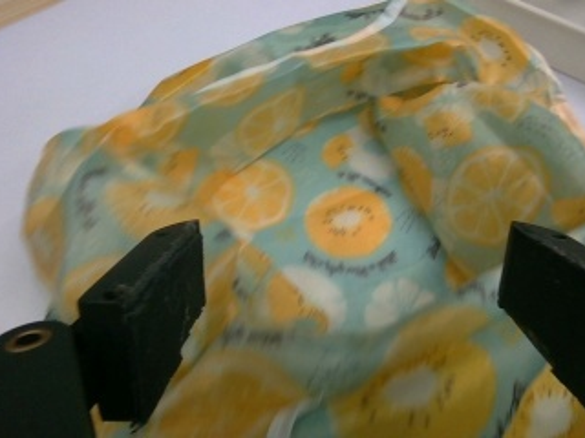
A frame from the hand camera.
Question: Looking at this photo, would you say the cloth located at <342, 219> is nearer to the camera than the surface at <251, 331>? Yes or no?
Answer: No.

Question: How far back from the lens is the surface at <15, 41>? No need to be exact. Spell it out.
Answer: Twelve inches.

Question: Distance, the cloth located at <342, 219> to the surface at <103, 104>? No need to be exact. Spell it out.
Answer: Seven inches.

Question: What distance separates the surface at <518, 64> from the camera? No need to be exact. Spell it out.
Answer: Nine inches.

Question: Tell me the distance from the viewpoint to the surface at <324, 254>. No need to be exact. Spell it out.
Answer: Eight inches.

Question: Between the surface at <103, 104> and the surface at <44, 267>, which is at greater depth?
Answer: The surface at <103, 104>.

